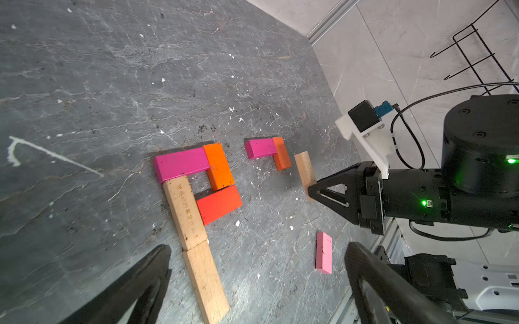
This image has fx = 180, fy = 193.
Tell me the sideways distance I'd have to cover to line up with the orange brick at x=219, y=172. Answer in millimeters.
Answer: About 53 millimeters left, I think.
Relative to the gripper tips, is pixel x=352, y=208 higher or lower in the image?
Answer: Pixel x=352, y=208 is higher in the image.
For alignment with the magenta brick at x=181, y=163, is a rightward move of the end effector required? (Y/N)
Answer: N.
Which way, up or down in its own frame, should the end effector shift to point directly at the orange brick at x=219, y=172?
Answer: It's down.
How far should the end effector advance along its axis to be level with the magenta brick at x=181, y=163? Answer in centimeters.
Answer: 12.5 centimeters in the pointing direction.
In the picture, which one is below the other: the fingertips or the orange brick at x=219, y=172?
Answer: In the picture, the fingertips are below the orange brick at x=219, y=172.
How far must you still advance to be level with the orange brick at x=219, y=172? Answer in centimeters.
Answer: 14.4 centimeters in the pointing direction.
